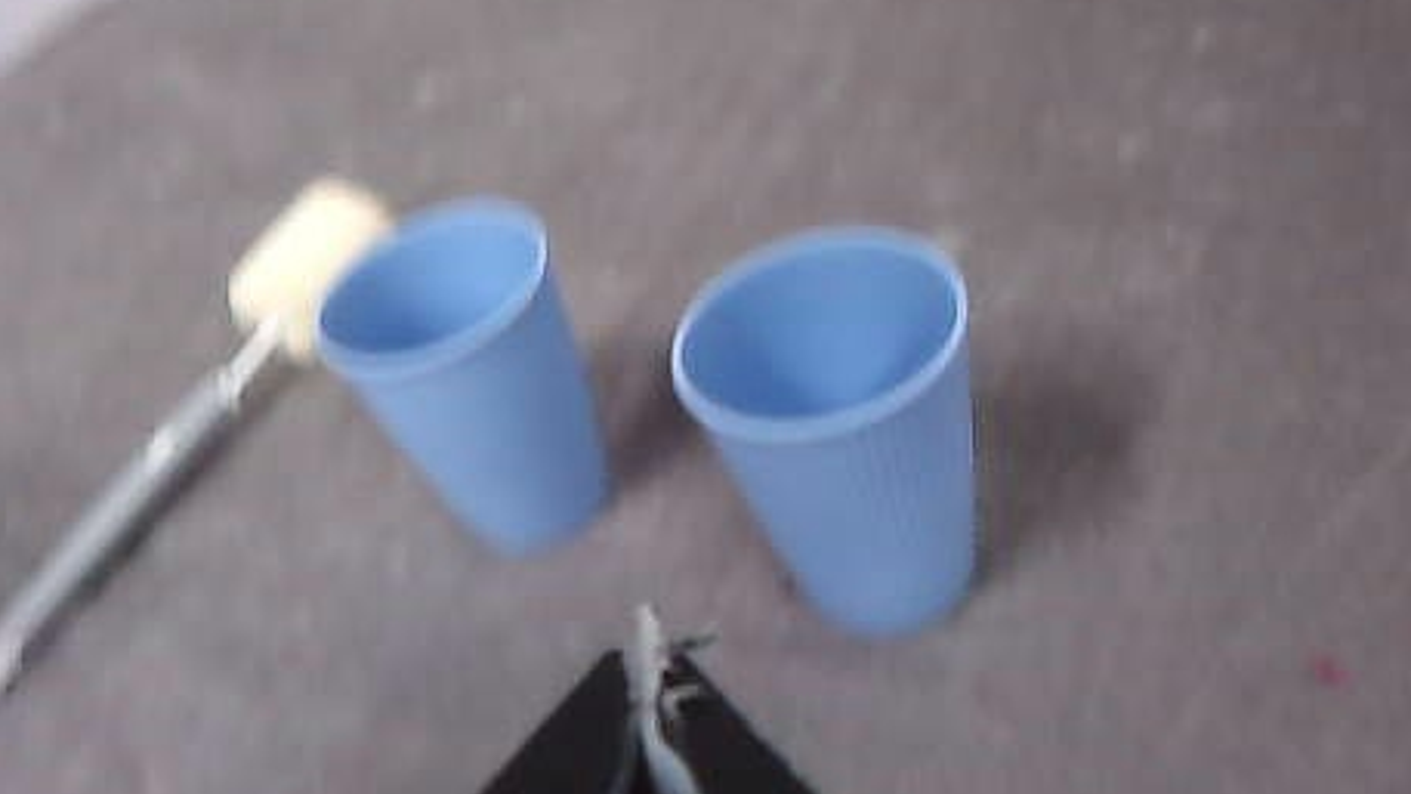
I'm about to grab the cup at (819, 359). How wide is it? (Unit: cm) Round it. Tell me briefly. My estimate is 7 centimetres.
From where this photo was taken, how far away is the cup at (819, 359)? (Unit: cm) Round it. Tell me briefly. The cup at (819, 359) sits about 43 centimetres away.
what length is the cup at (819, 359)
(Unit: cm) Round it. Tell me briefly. I'd put the cup at (819, 359) at 12 centimetres.
